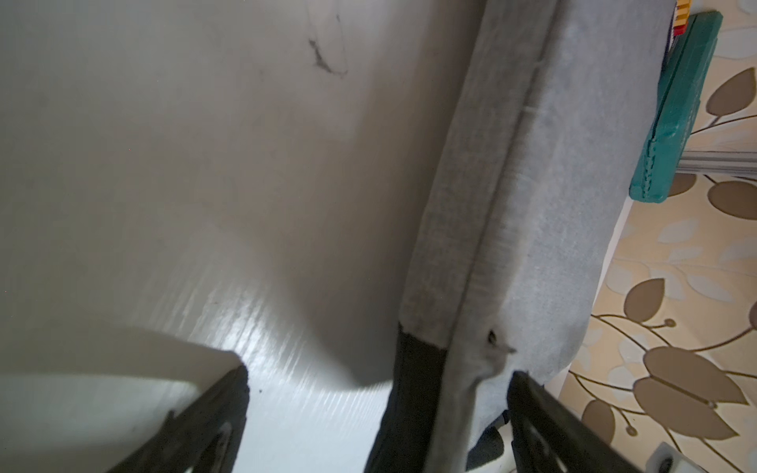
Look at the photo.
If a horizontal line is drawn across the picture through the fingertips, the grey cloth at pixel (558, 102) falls above it.
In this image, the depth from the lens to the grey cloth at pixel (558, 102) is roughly 85 millimeters.
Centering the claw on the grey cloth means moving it 58 millimeters to the right and 85 millimeters up.
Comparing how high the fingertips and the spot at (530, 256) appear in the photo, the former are lower.
